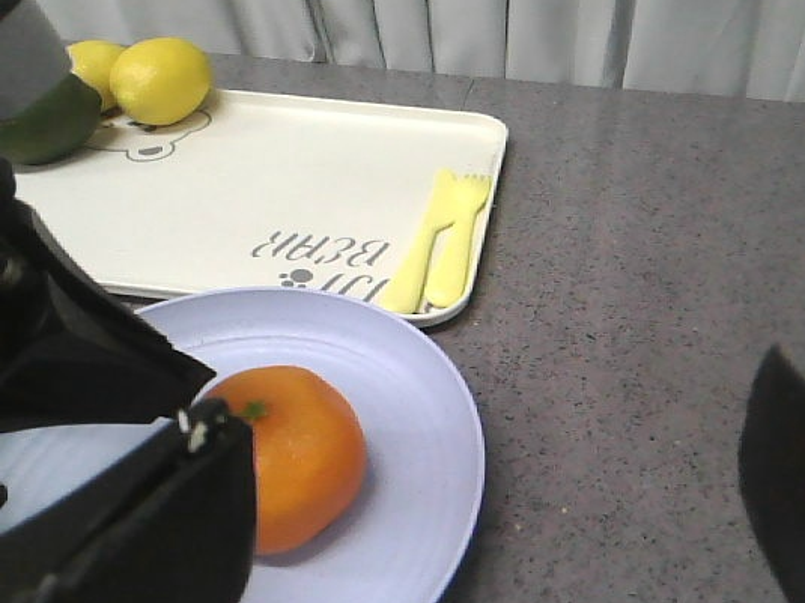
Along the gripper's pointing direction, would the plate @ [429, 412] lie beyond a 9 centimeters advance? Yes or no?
Yes.
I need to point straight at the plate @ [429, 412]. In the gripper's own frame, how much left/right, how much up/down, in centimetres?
Left: 3 centimeters; down: 13 centimeters.
